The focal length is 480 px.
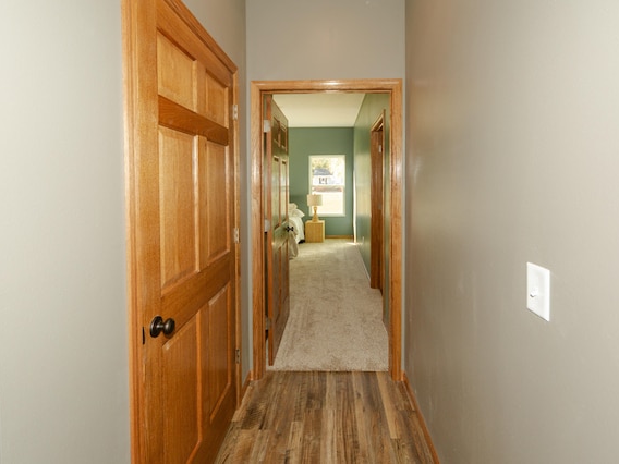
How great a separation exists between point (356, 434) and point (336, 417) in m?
0.21

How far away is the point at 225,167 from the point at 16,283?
1692mm

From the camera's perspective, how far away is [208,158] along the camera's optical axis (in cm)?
219

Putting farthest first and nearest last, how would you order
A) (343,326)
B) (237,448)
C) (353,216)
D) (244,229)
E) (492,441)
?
(353,216), (343,326), (244,229), (237,448), (492,441)

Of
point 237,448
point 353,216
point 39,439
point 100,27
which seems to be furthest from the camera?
point 353,216

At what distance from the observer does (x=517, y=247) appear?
126 cm

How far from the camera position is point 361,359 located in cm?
362

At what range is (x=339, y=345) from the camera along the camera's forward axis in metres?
3.94

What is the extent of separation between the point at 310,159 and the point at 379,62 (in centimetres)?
815

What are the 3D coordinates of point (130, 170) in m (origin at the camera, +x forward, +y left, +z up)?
(1.37, 0.51, 0.18)

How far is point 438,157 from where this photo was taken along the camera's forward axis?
2.19 m

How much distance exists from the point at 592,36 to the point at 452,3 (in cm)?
117

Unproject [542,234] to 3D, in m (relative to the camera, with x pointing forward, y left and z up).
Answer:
(1.10, -0.54, -0.01)

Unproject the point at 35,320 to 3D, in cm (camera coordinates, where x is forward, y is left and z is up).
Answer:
(96, 55, -18)

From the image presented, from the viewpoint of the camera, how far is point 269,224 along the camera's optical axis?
337cm

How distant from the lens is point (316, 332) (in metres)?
4.29

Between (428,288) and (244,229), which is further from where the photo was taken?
(244,229)

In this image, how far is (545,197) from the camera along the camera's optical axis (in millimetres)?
1083

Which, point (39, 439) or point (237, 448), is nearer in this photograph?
point (39, 439)

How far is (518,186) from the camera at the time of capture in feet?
4.09

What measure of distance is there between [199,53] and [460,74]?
1082 millimetres

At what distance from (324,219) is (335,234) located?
0.46m

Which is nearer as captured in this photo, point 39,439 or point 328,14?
point 39,439
